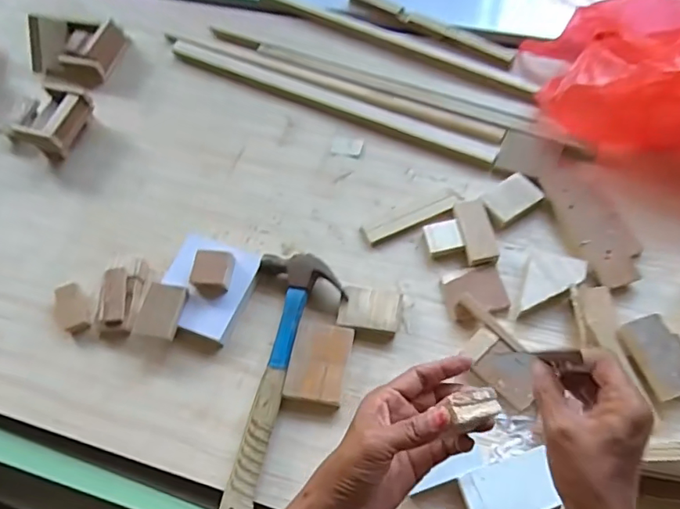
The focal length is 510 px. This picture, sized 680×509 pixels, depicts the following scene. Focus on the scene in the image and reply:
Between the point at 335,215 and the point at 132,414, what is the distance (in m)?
0.323

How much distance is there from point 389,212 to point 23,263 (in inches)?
17.88

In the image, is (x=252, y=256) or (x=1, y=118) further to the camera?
(x=1, y=118)

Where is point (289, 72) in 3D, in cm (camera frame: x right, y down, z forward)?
(-7.2, -26.4, 75.5)

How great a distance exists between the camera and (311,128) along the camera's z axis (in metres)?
0.715

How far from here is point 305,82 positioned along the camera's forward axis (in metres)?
0.744

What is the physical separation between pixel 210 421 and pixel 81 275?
25.3cm

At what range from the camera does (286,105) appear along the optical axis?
738 millimetres

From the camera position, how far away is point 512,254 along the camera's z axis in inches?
22.92

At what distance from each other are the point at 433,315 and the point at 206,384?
260 mm

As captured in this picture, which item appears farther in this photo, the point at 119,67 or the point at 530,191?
the point at 119,67

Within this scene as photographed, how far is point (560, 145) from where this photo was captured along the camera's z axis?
2.089 ft

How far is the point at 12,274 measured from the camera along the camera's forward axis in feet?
2.074

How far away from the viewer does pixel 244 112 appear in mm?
740

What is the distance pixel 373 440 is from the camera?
0.310 meters

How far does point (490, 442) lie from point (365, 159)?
15.08 inches

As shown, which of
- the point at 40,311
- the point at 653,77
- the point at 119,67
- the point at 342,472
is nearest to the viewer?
the point at 342,472

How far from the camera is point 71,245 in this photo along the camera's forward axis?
0.663 metres

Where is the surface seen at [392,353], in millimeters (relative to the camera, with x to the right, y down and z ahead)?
(57, 107, 544)

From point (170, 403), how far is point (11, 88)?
569mm

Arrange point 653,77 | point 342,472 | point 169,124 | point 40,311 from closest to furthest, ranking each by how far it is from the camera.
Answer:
point 342,472
point 653,77
point 40,311
point 169,124

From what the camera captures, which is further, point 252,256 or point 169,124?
point 169,124

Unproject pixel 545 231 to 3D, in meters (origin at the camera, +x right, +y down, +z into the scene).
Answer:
(0.243, -0.027, 0.588)
